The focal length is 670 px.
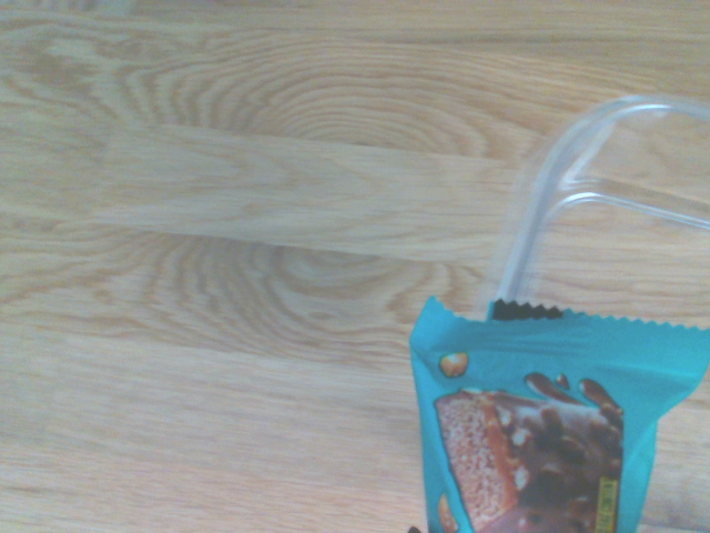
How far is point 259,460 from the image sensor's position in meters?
0.30

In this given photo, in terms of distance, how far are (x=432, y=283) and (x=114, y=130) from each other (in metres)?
0.17

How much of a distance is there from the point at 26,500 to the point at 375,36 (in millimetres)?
264

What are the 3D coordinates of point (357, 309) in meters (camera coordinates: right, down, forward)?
(0.001, 0.022, 0.303)

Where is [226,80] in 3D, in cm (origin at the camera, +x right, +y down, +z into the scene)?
(-6.1, -8.5, 31.9)

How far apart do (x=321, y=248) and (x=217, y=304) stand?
5.3 cm

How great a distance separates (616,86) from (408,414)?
17.8 cm

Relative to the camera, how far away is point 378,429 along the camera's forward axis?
297 millimetres

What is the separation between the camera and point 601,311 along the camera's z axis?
0.982ft

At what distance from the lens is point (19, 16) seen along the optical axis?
1.075 ft

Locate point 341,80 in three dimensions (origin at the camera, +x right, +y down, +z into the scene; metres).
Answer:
(-0.007, -0.085, 0.317)

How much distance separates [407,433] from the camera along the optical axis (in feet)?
0.97

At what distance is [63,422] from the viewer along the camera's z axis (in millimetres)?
303

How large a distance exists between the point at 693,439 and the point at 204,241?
231 millimetres

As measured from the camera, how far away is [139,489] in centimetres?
29.9

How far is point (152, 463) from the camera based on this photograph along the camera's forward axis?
299mm

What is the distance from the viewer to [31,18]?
327 mm

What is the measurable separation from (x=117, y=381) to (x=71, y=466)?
42 millimetres
